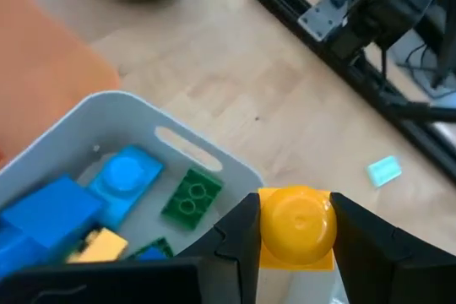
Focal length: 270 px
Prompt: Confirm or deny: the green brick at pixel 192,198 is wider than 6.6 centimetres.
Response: no

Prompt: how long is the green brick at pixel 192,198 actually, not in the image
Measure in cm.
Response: 4.7 centimetres

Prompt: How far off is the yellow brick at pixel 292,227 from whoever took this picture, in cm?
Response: 8.8 centimetres

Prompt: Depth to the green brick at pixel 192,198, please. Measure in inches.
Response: 8.8 inches

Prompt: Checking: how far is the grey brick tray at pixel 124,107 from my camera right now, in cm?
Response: 18.9 centimetres

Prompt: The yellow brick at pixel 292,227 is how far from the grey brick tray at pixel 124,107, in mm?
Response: 159 millimetres

